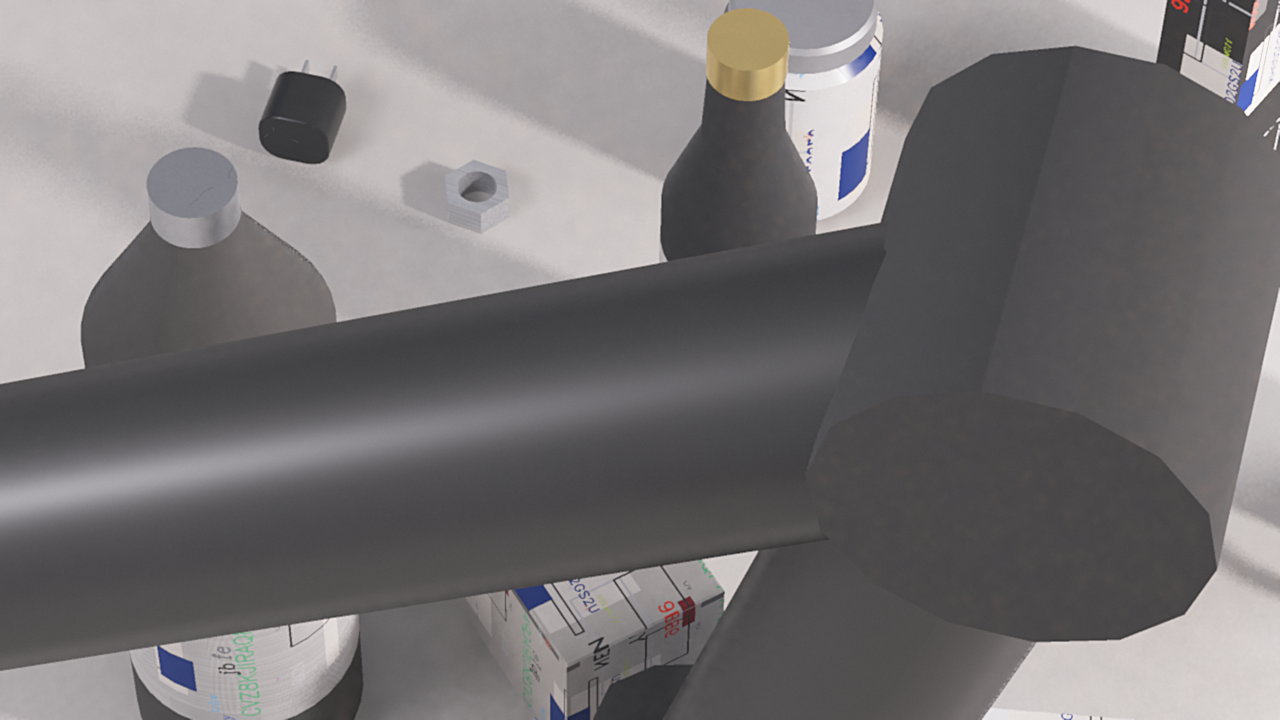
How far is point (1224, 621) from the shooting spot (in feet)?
5.399

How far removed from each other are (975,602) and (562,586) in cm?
46.4

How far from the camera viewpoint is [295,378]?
115.2 cm

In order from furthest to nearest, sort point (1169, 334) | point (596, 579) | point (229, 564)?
point (596, 579) > point (229, 564) > point (1169, 334)

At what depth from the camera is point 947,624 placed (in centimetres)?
116.0

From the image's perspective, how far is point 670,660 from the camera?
1.582 metres

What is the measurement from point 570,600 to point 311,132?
11.56 inches

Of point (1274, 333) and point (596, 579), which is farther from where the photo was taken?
point (1274, 333)

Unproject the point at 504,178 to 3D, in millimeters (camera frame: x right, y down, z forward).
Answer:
(-57, -76, 1756)

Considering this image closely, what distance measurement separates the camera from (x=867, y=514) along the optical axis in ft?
3.597

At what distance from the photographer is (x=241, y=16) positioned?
5.988 feet

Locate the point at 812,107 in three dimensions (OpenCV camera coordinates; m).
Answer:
(0.070, -0.102, 1.693)

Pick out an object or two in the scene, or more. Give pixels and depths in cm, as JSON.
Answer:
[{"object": "nut", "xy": [477, 182], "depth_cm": 176.4}]

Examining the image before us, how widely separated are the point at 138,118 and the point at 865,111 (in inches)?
12.46

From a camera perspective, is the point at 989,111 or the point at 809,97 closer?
the point at 989,111

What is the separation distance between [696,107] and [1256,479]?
296 mm

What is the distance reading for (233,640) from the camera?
59.65 inches

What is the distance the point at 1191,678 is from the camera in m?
1.630
